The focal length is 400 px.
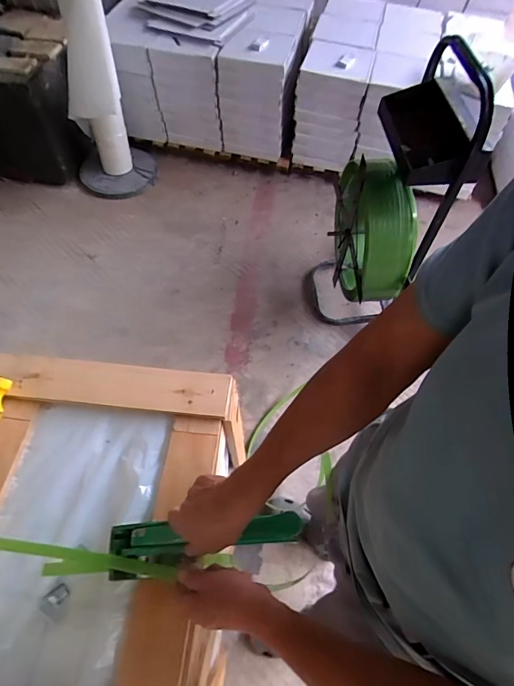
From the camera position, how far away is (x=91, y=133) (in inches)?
84.57

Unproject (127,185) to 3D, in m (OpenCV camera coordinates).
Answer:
(-0.730, -0.887, 2.245)

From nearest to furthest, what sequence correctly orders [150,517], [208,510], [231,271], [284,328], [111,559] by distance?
[208,510]
[111,559]
[150,517]
[284,328]
[231,271]

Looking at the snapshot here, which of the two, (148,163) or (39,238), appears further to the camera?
(148,163)

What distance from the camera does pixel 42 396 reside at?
2.269ft

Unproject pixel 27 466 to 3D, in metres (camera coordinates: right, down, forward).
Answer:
(-0.383, 0.205, 0.662)

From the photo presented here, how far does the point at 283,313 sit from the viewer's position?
72.54 inches

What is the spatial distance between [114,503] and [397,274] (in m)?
1.153

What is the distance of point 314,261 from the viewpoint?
2.033m

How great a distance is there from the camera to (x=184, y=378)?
0.707 metres

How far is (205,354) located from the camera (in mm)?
1691

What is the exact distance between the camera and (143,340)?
69.23 inches

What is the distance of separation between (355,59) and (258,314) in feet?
4.590

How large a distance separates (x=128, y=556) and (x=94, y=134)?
90.17 inches

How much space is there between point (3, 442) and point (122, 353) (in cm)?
108.6

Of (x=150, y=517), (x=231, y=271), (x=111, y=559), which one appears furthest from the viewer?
(x=231, y=271)

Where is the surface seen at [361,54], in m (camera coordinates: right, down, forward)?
(0.531, -1.471, 2.030)

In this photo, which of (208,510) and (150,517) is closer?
(208,510)

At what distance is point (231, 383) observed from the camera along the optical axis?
0.713m

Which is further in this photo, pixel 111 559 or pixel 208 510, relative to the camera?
pixel 111 559

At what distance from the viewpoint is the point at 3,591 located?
56.4 centimetres

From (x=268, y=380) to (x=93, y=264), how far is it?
1048mm

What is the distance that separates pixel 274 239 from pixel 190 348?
0.813 metres
